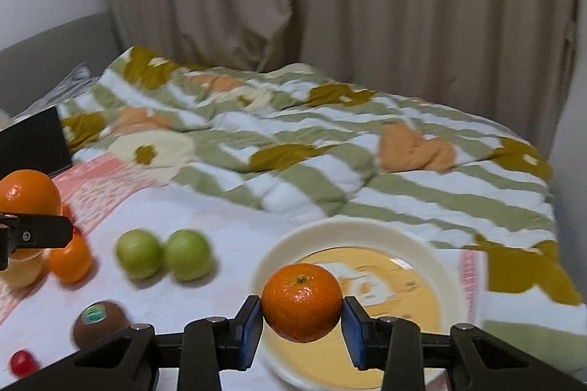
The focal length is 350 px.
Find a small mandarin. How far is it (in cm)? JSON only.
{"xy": [302, 301], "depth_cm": 13.0}
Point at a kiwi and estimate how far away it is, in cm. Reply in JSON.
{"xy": [99, 322], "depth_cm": 26.1}
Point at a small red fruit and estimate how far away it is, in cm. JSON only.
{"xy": [22, 362], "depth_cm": 23.7}
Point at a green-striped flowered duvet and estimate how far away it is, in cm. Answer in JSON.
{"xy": [341, 160], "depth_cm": 79.2}
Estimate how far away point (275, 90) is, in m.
1.175
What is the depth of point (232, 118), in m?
1.006
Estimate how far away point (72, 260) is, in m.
0.328
